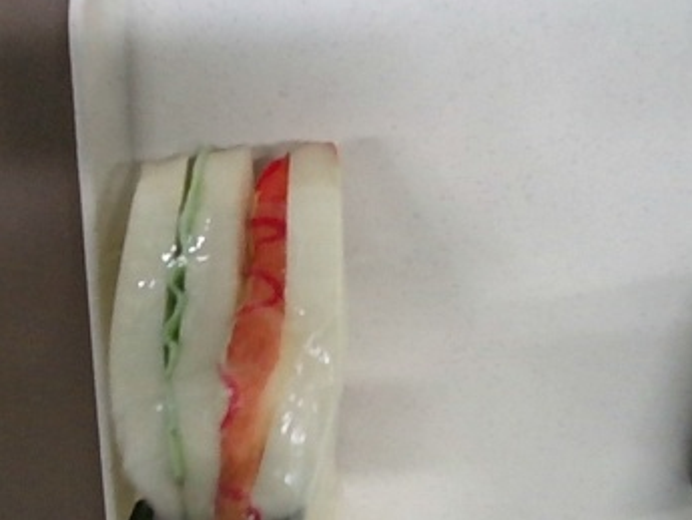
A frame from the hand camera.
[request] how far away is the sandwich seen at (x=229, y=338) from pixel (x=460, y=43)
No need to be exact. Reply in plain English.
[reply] Roughly 0.10 m.
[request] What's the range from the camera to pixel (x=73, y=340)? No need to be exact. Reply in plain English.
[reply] About 0.22 m from the camera.
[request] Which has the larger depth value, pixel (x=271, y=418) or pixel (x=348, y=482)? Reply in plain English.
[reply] Pixel (x=348, y=482) is further.
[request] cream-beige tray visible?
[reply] Yes.
